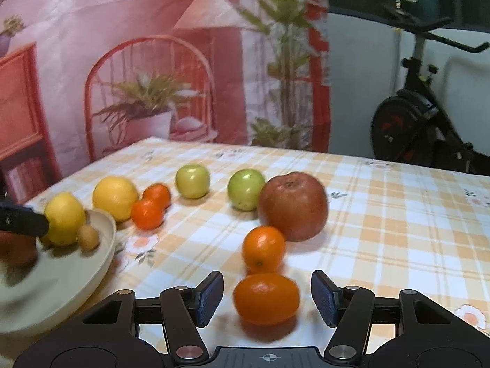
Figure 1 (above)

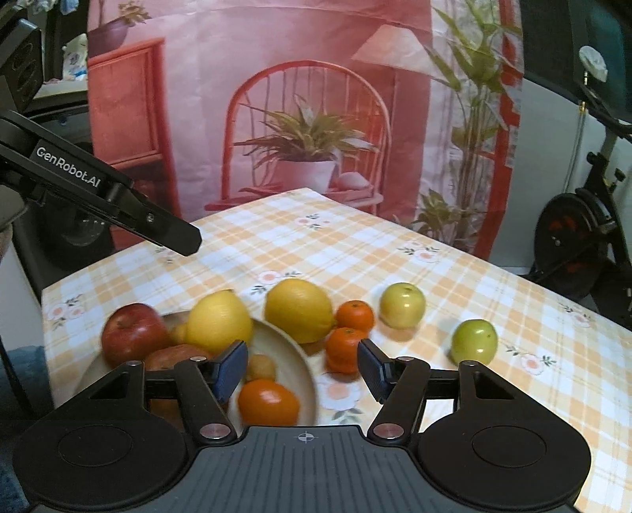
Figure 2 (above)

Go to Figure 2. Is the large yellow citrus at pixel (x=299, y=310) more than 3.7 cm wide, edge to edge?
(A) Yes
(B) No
A
